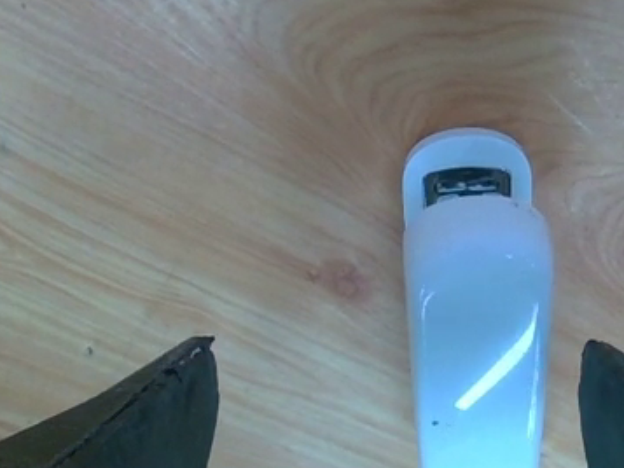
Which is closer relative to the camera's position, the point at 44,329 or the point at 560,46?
the point at 560,46

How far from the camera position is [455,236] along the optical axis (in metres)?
0.135

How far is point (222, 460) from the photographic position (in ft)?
0.764

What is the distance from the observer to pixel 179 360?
0.423ft

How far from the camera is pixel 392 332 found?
0.666 ft

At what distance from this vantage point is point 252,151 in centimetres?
18.3

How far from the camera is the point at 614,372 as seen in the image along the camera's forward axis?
0.391 ft

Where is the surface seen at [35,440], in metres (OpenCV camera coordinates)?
(-0.033, 0.025, 0.096)

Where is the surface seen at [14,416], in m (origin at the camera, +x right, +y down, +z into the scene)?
(-0.087, 0.054, 0.233)

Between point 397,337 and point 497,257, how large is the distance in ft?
0.248

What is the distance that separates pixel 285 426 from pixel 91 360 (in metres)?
0.058

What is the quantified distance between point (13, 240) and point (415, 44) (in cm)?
11.4

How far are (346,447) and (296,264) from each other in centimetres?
6.4

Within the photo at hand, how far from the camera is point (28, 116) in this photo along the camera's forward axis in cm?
18.6

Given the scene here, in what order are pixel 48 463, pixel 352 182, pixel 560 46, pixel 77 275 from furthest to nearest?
pixel 77 275 → pixel 352 182 → pixel 560 46 → pixel 48 463

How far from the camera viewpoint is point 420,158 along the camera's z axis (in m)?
0.169

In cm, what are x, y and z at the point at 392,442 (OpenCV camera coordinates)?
(2.4, 6.2, 22.2)

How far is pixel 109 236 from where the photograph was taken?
20.0 centimetres

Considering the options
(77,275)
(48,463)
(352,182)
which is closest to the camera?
(48,463)

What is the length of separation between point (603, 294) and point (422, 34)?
0.083 metres

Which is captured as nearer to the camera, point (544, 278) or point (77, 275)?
point (544, 278)

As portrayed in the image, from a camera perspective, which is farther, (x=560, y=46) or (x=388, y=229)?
(x=388, y=229)
